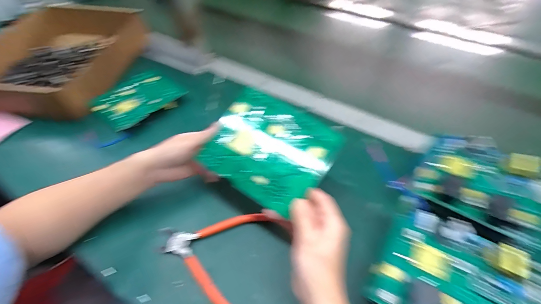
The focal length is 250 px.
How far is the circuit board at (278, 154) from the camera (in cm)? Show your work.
Opposite edges: (219, 118), (320, 181)
Real span: about 14.1 cm
Apparent span = sqrt((320 - 219)^2 + (181 - 118)^2) = 119 px
Distance from the camera = focal length * real span / apparent span = 250 * 14.1 / 119 = 29.6 cm
